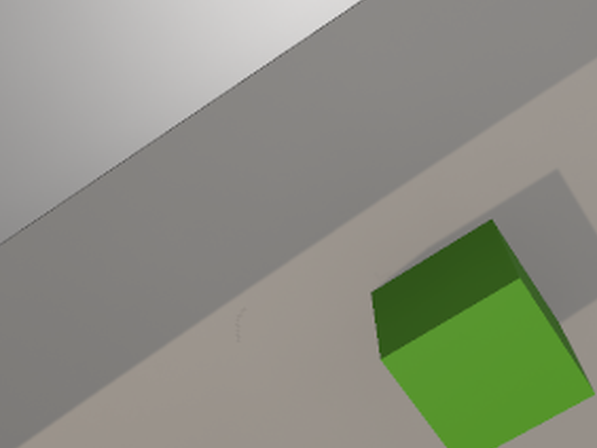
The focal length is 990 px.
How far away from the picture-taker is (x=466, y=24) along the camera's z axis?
0.201 m

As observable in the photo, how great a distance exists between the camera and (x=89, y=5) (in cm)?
20.1

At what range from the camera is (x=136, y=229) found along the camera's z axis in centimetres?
21.7

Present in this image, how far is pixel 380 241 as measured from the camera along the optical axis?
0.714 feet

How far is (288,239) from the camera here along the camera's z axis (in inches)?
8.56

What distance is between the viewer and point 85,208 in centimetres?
21.5

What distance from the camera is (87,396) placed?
0.232m

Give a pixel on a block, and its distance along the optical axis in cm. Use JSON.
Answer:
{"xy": [477, 345], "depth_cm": 19.2}

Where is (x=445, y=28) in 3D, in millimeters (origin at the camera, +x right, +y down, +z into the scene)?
(29, -38, 201)

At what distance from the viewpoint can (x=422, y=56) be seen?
203 millimetres
